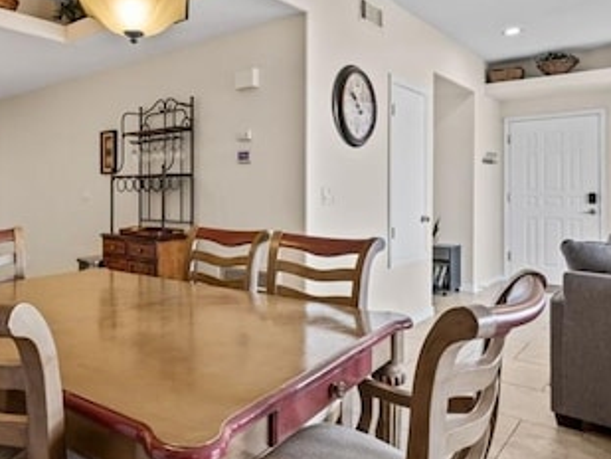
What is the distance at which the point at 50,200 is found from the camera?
5207 mm

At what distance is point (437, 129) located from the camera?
6.47 m

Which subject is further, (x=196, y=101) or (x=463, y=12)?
(x=463, y=12)

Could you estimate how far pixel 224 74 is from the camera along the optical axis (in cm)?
373

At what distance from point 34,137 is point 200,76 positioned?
2687 mm

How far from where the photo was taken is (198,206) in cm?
397

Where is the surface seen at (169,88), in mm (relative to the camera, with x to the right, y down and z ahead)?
(-1153, -1184, 4077)

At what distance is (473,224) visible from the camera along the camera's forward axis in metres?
6.19

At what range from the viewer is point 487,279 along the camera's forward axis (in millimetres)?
6725

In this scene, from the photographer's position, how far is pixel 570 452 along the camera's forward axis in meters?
2.64

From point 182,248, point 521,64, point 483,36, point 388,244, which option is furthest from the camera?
point 521,64

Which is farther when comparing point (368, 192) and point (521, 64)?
point (521, 64)

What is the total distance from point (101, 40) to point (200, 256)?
7.60ft

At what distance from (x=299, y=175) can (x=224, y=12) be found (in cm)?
118

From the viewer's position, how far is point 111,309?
171 cm

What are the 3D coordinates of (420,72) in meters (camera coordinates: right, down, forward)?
(1.04, -1.49, 4.92)

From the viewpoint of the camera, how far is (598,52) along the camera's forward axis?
636cm

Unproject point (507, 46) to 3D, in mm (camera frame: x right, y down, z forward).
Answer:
(2263, -2131, 6142)

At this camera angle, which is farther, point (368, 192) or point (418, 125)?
point (418, 125)

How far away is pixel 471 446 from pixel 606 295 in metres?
1.88

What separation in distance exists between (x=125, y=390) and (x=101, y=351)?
28 cm

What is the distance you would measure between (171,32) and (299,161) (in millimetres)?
1375

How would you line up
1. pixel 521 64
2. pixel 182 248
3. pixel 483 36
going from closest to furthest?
pixel 182 248 < pixel 483 36 < pixel 521 64
